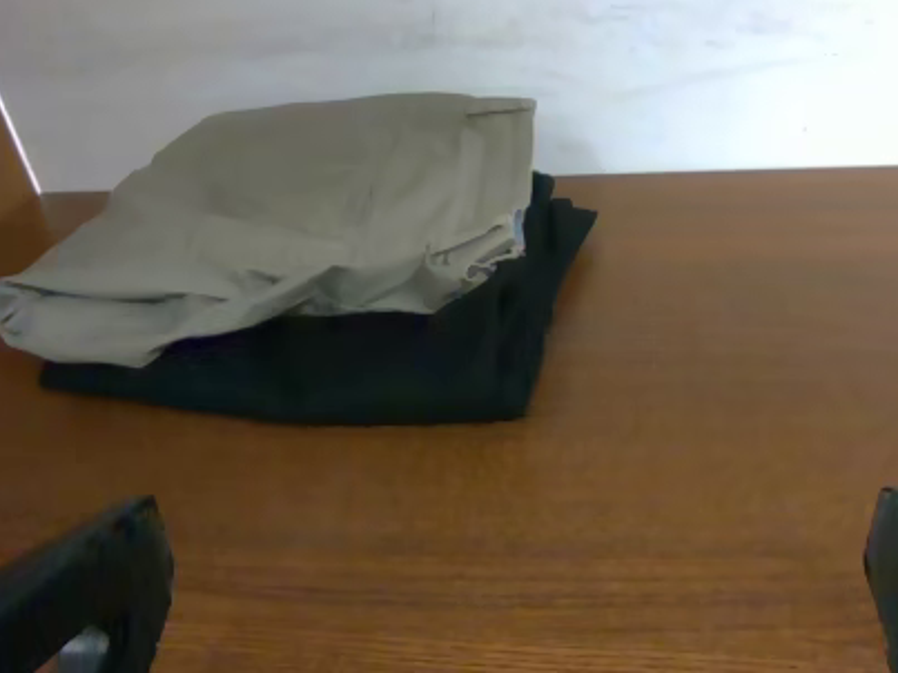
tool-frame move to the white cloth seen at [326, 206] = left by 12.3 centimeters, then down by 8.7 centimeters, then forward by 35.0 centimeters
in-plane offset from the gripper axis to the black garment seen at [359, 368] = left by 8.2 centimeters, then down by 13.1 centimeters
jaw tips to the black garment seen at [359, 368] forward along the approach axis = 23.4 centimeters
